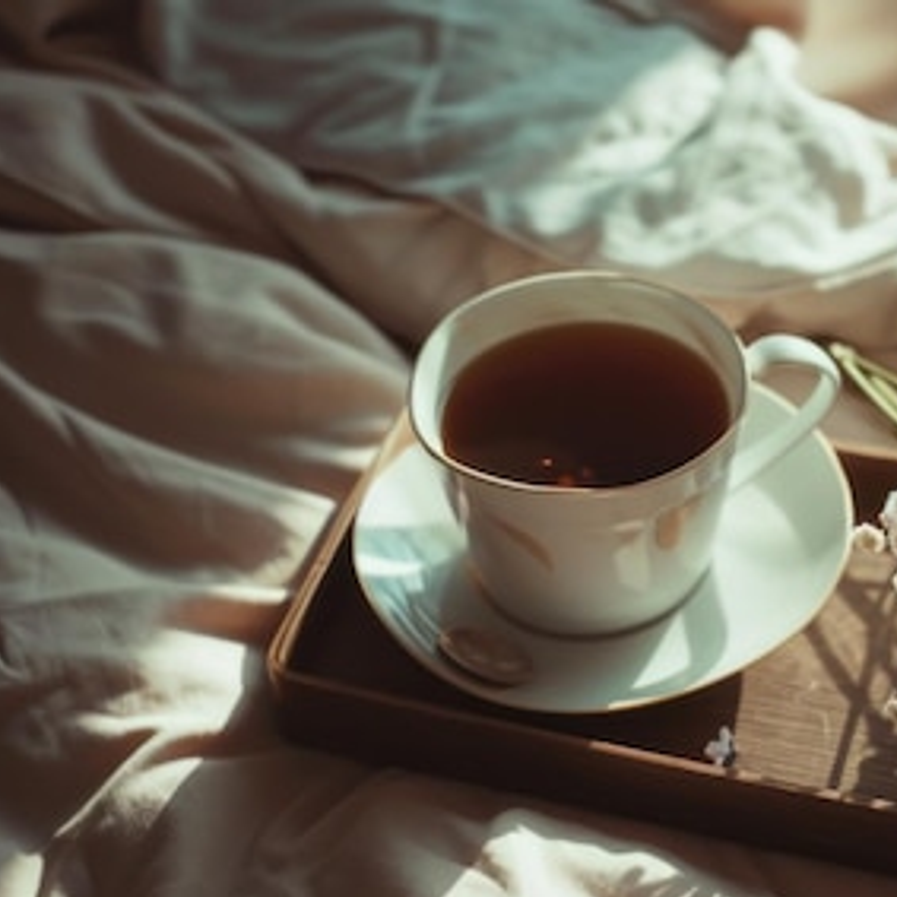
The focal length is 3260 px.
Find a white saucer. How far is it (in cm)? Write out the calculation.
Position in the image: (657, 654)
Endpoints: (372, 603), (841, 565)
Size in the image = √((841 - 372)² + (603 - 565)²) = 471 px
Physical size ≈ 14.1 cm
Distance from the camera = focal length × physical size / size in the image = 3260 × 14.1 / 471 = 97.6 cm
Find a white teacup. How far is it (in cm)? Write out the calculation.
Position in the image: (591, 477)
Endpoints: (458, 502), (813, 343)
Size in the image = √((813 - 458)² + (502 - 343)²) = 389 px
Physical size ≈ 11.4 cm
Distance from the camera = focal length × physical size / size in the image = 3260 × 11.4 / 389 = 95.5 cm
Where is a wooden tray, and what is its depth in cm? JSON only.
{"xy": [771, 717], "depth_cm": 96.2}
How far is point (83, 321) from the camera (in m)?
1.027
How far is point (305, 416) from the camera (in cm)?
102.9
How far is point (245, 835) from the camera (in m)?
0.932
